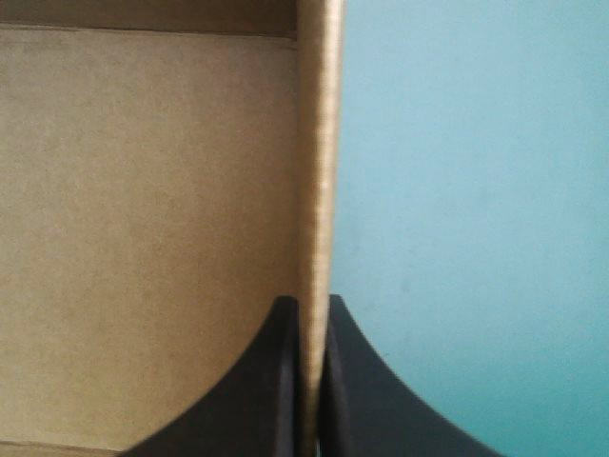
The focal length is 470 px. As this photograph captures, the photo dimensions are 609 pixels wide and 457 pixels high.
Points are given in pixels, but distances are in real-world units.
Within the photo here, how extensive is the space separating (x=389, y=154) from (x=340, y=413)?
8.36 inches

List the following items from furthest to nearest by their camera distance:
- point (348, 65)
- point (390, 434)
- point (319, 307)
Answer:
point (348, 65) > point (319, 307) > point (390, 434)

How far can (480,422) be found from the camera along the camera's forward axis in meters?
0.275

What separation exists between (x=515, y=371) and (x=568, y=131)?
0.147 metres

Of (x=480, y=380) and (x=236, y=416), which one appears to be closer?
(x=236, y=416)

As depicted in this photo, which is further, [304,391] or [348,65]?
[348,65]

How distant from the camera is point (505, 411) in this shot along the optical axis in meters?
0.277

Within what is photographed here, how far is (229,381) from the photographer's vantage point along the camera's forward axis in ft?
0.262

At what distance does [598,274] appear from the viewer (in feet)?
0.941

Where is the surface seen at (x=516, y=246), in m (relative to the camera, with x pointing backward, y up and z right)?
(-0.280, -0.024, 0.126)

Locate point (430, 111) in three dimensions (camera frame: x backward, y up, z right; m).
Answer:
(-0.274, 0.055, 0.074)

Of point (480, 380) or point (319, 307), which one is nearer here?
point (319, 307)

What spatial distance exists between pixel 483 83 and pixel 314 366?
237 mm

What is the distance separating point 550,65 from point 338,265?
0.176 metres

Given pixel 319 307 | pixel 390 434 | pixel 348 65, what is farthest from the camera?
pixel 348 65

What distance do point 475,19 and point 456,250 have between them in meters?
0.136

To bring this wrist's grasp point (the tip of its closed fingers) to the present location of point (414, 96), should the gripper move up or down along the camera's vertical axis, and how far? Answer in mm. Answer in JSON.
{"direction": "up", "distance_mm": 96}

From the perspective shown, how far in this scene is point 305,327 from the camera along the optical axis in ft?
0.299

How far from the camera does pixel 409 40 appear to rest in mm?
273

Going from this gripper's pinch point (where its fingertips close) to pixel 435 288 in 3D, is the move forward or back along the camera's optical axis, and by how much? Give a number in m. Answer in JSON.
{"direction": "forward", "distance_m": 0.150}

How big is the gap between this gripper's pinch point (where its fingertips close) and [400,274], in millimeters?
157

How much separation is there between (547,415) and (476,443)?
26.6cm

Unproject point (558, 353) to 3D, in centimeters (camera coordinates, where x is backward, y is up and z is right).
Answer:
(-28.2, -8.8, 15.1)

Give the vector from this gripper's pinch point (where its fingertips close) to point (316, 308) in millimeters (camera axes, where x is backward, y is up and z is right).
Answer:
(33, 13, 1)

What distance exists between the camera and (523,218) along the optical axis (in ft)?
0.921

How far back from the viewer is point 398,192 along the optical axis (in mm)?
270

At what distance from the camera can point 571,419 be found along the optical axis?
283mm
